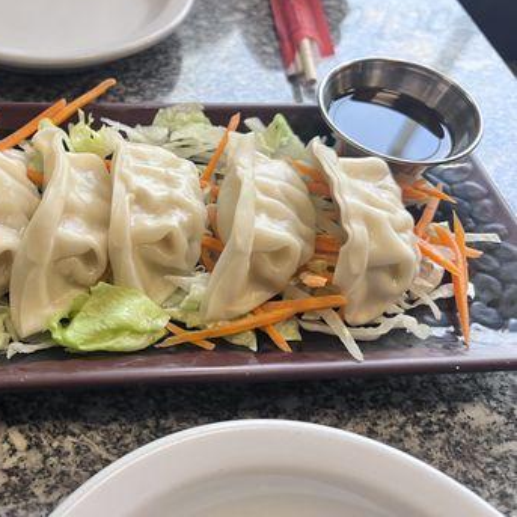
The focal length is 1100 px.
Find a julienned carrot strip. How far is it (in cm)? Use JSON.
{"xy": [253, 321], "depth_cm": 37.3}
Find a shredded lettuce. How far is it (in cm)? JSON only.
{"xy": [109, 321], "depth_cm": 36.4}
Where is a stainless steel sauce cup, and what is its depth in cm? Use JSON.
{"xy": [412, 88], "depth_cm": 45.9}
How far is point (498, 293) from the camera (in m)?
0.40
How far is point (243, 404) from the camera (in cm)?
37.1
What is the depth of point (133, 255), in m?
0.38
